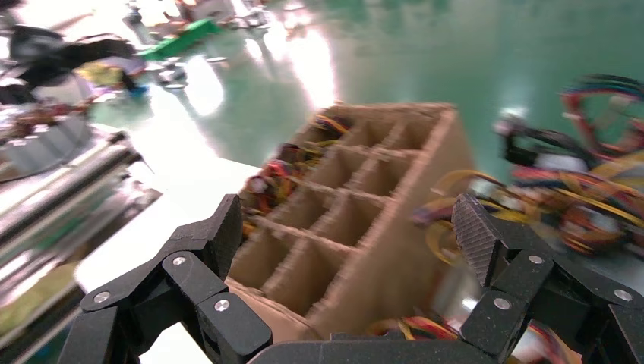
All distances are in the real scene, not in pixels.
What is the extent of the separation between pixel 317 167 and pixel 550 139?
0.33 metres

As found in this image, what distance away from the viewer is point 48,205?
1.57 metres

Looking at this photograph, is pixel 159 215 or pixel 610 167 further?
pixel 159 215

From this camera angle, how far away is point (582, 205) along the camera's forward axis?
30.4 centimetres

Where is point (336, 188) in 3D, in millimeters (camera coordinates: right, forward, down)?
(21, 580, 5)

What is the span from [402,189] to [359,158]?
0.482 feet

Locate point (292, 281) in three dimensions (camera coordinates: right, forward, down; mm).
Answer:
(-39, 415, 121)

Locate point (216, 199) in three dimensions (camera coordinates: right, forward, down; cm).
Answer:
(-36.3, 111.2, 4.5)

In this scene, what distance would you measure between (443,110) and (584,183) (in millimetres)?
274

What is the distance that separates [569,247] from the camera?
32.3cm

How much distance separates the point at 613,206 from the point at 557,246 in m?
0.07

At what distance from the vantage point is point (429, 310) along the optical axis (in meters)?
0.42

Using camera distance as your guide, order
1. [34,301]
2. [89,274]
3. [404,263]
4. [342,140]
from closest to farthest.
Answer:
[404,263]
[342,140]
[89,274]
[34,301]

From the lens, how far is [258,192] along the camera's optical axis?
1.744 feet

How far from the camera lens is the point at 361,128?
613 mm

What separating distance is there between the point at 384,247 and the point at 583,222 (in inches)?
7.59

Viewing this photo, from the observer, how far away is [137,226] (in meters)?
1.15

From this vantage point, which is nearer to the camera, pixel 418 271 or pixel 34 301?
pixel 418 271

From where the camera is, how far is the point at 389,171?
0.52 meters

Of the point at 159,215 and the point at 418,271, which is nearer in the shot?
the point at 418,271

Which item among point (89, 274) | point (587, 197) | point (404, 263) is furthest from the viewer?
point (89, 274)

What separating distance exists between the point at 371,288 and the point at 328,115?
1.269 feet

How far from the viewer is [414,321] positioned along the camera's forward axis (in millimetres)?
300
